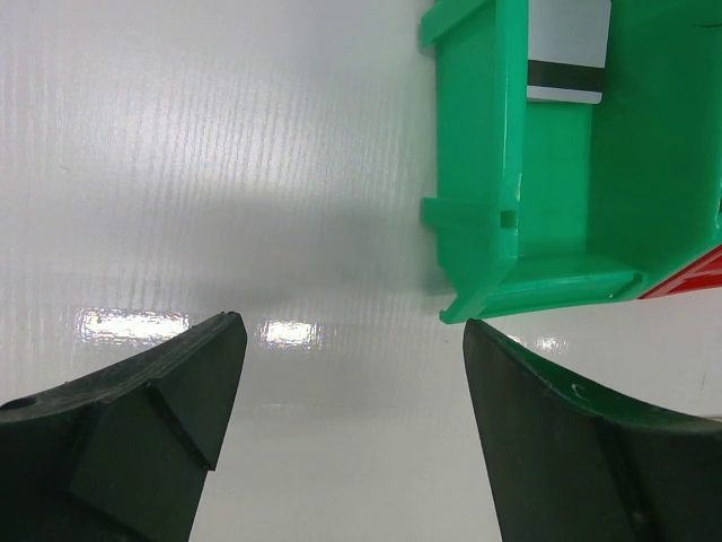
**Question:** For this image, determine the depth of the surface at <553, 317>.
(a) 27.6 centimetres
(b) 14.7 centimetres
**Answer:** a

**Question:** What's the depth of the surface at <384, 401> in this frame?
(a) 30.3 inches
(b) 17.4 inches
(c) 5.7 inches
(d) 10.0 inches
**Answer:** d

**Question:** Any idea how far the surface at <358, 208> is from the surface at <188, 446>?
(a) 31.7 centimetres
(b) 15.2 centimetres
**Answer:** b

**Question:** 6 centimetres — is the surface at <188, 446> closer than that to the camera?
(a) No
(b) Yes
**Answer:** a

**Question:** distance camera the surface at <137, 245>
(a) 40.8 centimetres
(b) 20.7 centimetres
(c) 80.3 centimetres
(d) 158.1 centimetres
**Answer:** b

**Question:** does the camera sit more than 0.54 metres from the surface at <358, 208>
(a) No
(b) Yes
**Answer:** a

